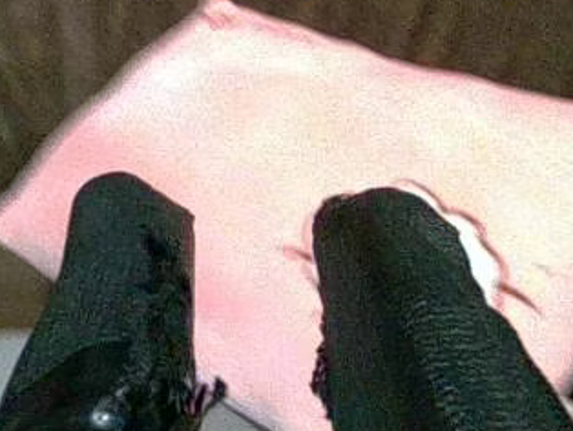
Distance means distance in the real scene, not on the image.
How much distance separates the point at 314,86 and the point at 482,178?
116 mm

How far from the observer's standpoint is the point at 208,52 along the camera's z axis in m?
0.494

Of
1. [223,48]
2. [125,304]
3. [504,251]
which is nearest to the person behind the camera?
[125,304]

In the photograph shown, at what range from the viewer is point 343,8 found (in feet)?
1.849

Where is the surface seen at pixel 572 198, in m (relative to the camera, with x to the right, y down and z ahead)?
(0.137, -0.010, 0.381)

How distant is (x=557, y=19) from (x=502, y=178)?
18.3cm

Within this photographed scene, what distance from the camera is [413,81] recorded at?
443 mm

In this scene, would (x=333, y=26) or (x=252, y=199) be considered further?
(x=333, y=26)

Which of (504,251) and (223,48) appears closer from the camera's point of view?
(504,251)

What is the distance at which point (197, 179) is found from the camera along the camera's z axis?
42.1cm

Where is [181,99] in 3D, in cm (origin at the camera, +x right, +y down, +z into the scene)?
(-6.8, -7.4, 47.0)

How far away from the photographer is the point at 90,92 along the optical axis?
2.045 feet

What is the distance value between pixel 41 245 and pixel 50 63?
0.191 meters

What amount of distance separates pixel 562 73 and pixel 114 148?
29.7 centimetres

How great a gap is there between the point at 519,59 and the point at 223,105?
8.26 inches

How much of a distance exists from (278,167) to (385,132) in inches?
2.37

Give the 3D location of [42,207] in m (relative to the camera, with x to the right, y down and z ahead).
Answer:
(-0.165, -0.005, 0.490)

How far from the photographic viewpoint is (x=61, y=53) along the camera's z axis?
60.4cm

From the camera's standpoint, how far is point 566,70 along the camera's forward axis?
0.504 metres

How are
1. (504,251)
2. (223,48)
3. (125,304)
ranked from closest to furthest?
(125,304), (504,251), (223,48)

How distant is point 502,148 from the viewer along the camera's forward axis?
395 millimetres

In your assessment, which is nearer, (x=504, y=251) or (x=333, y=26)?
(x=504, y=251)

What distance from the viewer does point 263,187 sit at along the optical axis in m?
0.397
